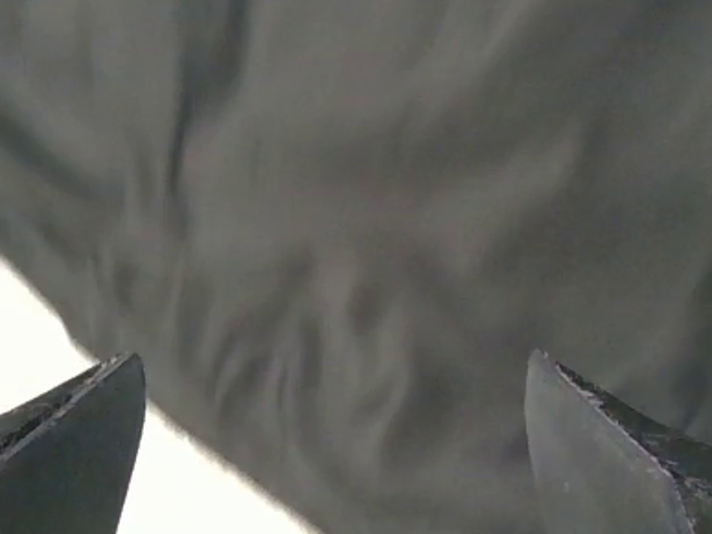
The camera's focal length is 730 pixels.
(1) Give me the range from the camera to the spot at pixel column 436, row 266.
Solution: 9.7 inches, roughly.
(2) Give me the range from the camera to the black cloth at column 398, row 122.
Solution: 9.8 inches, roughly.
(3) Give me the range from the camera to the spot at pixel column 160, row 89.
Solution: 11.4 inches, roughly.
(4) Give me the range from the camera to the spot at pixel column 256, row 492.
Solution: 11.2 inches, roughly.
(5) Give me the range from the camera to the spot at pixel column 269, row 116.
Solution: 10.6 inches, roughly.
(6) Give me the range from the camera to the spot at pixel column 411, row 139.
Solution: 9.7 inches, roughly.
